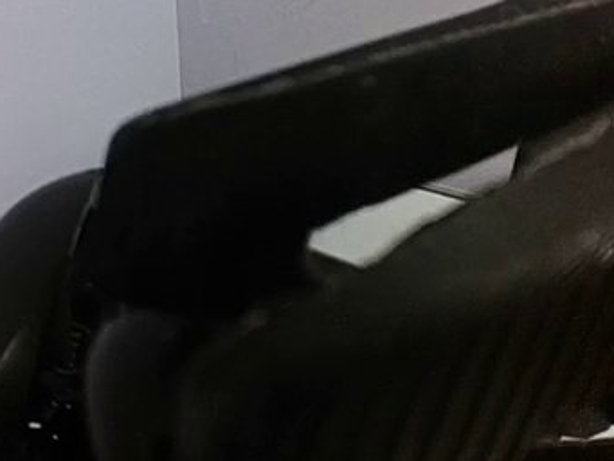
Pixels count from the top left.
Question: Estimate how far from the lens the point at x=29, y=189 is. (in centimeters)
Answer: about 70 centimetres

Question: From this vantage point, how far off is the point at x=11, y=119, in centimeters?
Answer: about 64 centimetres

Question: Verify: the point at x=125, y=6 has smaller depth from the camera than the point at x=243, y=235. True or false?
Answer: false

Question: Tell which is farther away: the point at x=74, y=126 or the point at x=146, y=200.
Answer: the point at x=74, y=126

